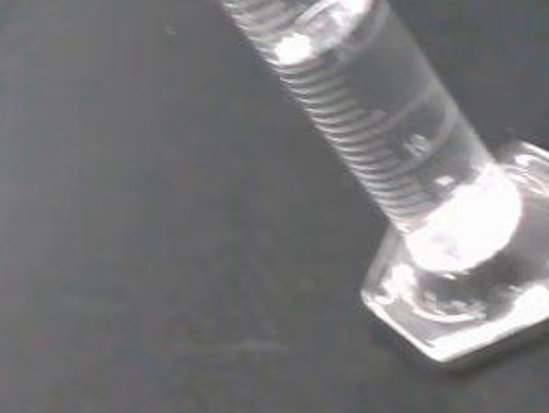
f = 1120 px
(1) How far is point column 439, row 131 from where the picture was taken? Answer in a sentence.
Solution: The estimated depth of point column 439, row 131 from the camera is 23.6 centimeters.
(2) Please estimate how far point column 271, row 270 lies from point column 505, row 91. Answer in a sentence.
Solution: The real-world distance between point column 271, row 270 and point column 505, row 91 is approximately 8.0 centimeters.
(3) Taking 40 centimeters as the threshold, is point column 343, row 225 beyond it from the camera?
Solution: no
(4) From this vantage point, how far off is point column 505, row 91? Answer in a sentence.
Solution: The depth of point column 505, row 91 is 30.7 centimeters.
